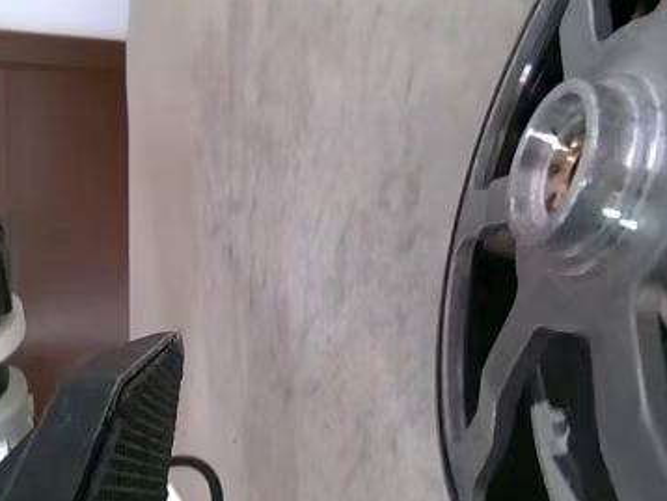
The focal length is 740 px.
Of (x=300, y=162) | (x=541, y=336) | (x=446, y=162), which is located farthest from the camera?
(x=300, y=162)

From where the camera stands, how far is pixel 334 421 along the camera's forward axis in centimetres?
25.6

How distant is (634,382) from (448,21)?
13.0cm

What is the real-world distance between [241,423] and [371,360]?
0.141m

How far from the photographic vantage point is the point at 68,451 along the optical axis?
0.068 m

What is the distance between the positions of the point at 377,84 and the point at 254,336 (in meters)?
0.148

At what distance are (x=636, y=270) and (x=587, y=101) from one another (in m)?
0.021

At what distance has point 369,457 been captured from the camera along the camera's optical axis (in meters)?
0.233

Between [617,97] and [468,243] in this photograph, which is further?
[468,243]

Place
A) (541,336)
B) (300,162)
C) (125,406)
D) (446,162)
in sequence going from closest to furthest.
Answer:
(125,406), (541,336), (446,162), (300,162)

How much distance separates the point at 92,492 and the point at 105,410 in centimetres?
1.1

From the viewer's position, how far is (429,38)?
0.196 meters

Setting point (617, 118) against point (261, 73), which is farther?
point (261, 73)

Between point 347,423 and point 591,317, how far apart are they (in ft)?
0.553

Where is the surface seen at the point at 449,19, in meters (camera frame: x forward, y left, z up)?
(0.187, -0.029, 0.057)

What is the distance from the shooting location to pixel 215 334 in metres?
0.390

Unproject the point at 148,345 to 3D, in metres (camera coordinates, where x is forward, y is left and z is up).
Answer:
(0.093, 0.024, -0.012)

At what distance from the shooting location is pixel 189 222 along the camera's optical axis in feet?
1.445

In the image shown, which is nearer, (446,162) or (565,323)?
(565,323)

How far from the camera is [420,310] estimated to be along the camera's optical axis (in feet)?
0.671

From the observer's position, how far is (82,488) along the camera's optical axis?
0.212 ft

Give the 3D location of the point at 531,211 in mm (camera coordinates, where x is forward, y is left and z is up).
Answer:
(96, -25, 5)

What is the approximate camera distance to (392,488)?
220mm
